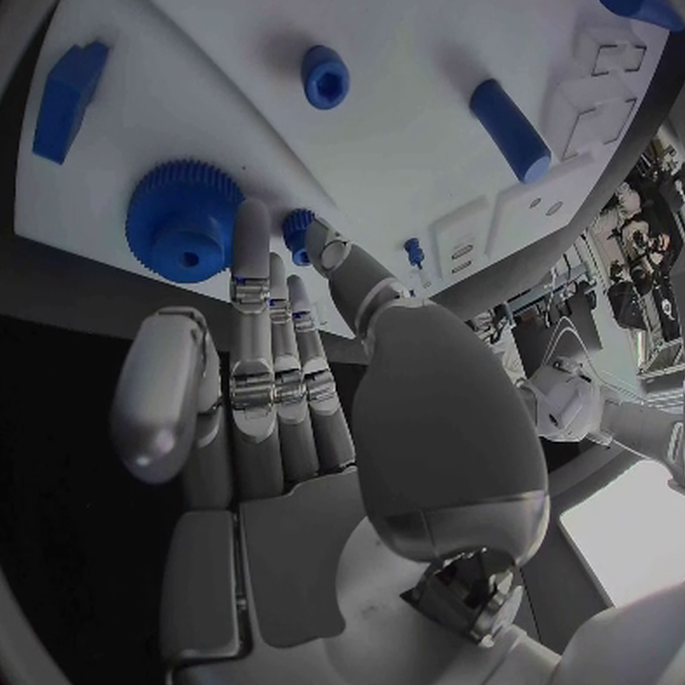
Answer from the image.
**What is the true 3D distance from the blue gear @ column 179, row 219 to the surface at column 491, row 336? Roughly is fine.**
Approx. 1.73 m.

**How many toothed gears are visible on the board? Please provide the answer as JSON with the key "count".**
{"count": 2}

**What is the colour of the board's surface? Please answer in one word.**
White

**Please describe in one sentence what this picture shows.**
A grey robotic hand reaches toward a white board bearing several blue parts, including toothed gears and a cylindrical peg, with a cluttered workspace visible in the background.

**distance camera the blue gear @ column 179, row 219
Roughly is fine.**
Approx. 0.08 m.

